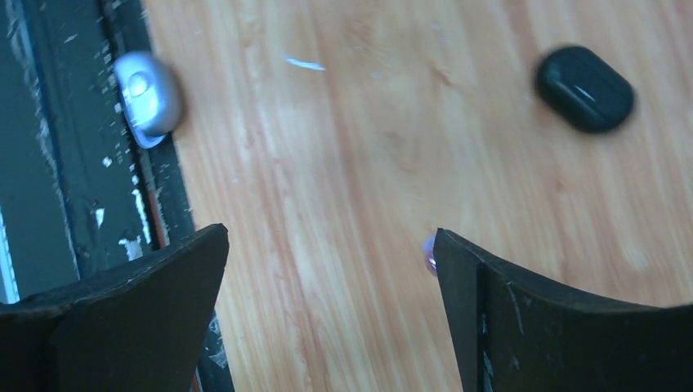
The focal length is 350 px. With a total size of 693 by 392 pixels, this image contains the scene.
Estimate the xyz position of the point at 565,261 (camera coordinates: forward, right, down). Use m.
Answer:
(0.236, 0.151, 0.046)

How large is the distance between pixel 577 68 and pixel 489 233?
0.118 meters

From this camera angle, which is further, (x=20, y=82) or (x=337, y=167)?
(x=20, y=82)

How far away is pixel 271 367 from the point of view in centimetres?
25.6

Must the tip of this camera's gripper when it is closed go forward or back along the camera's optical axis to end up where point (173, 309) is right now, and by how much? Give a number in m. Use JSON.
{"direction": "back", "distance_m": 0.047}

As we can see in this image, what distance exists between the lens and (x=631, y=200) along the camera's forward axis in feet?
0.762

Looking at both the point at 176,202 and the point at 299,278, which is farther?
the point at 176,202

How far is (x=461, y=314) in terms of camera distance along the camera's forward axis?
113mm

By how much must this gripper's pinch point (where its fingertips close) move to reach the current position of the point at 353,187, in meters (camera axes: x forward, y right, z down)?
(0.104, 0.013, -0.023)

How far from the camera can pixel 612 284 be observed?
232mm

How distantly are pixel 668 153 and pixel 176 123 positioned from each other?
34.4 centimetres

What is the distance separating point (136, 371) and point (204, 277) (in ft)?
0.141

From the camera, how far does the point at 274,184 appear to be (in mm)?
259

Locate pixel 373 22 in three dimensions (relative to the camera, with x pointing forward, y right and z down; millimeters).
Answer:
(254, 22, -125)

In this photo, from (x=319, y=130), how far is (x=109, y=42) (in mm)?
189

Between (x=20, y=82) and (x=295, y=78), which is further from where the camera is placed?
(x=20, y=82)

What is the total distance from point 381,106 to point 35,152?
27.6 centimetres

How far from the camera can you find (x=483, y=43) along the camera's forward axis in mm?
245

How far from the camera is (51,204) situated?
27.5 centimetres

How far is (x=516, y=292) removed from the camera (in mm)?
78

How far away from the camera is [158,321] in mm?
94

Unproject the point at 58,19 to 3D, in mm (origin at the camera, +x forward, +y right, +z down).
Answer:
(281, -230, -141)

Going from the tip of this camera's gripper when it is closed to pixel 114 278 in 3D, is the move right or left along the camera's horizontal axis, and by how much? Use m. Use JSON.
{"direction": "left", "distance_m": 0.055}

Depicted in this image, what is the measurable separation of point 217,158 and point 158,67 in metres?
0.077

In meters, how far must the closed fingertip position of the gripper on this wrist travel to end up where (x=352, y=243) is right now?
0.105
